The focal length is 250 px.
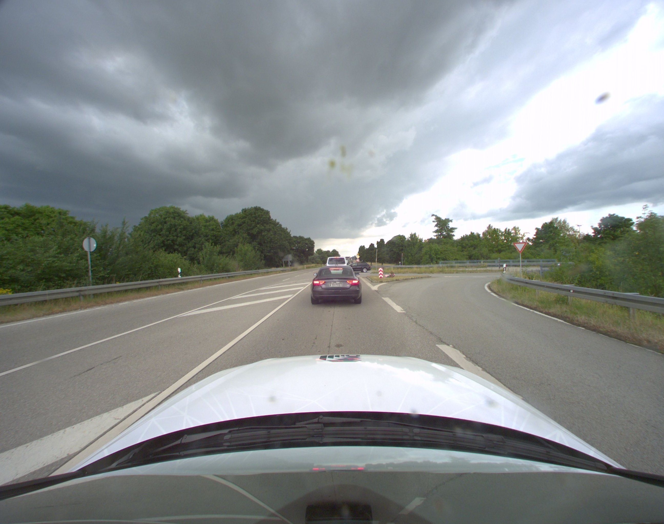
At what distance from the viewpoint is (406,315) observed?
22.7 feet

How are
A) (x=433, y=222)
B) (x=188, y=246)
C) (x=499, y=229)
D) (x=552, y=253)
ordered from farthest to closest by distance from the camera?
(x=499, y=229) → (x=433, y=222) → (x=552, y=253) → (x=188, y=246)

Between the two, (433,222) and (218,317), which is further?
(433,222)

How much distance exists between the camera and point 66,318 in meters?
7.21

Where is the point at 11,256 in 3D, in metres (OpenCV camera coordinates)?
(-12.13, -0.15, 9.26)

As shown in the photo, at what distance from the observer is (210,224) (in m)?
47.1

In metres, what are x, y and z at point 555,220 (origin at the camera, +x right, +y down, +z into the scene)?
(45.30, -8.21, 51.39)

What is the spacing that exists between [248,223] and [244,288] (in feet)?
102

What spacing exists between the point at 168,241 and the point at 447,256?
4566cm

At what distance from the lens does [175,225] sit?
34.9 metres

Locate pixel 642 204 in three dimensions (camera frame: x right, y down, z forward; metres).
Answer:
(12.49, -2.25, 10.13)

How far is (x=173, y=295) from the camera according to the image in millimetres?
12368

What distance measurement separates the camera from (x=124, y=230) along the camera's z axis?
42.7 feet

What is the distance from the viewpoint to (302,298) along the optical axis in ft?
34.0

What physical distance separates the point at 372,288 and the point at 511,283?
669 centimetres

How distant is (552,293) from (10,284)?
19.5 meters

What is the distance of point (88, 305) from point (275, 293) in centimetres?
681

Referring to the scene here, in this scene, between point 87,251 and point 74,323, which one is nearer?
point 74,323

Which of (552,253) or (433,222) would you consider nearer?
(552,253)

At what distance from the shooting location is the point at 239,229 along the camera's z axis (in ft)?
148

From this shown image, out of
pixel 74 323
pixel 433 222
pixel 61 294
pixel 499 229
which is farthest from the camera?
pixel 499 229

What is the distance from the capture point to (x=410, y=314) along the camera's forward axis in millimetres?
7158

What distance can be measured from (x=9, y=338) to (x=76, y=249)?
25.0 feet
